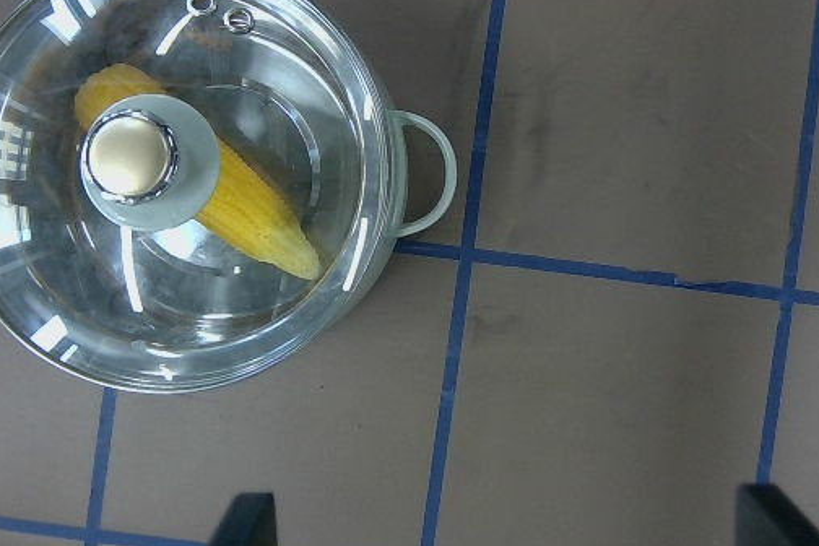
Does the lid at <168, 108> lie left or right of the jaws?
left

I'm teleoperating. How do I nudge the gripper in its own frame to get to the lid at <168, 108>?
5.9 inches to the left, then 3.8 inches up, then 8.7 inches forward

